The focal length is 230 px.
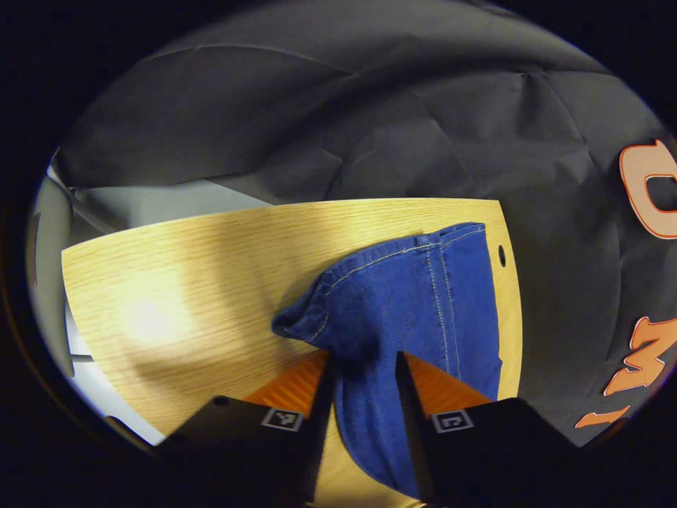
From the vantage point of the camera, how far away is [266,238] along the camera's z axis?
148mm

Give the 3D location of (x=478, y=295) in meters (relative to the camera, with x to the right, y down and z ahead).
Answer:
(0.213, 0.073, 0.293)

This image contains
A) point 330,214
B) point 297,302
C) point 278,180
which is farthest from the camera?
point 278,180

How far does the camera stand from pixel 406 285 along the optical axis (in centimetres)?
20.5

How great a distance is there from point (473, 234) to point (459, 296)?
126mm

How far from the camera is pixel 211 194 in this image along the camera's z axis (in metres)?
0.815

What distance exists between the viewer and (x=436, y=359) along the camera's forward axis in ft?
0.690

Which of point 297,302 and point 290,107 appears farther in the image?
point 290,107

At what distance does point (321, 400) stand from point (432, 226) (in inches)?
9.91

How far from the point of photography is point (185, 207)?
29.41 inches

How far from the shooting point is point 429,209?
270mm

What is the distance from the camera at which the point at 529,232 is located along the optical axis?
1.479 feet

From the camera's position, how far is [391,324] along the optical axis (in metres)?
0.182

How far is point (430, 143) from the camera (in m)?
0.518

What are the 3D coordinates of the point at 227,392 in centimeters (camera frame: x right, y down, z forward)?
(-7.6, 9.8, 10.6)

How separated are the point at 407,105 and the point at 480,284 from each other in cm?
51.0

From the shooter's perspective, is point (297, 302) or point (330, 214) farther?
point (330, 214)

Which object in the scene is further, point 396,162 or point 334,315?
point 396,162

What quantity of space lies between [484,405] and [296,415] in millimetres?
76

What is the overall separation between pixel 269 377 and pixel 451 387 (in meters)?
0.112

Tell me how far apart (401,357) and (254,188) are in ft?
3.033

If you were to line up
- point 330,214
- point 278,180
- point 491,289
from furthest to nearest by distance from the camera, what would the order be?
point 278,180 > point 491,289 > point 330,214

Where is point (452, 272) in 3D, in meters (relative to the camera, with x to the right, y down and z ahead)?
(0.142, 0.026, 0.256)
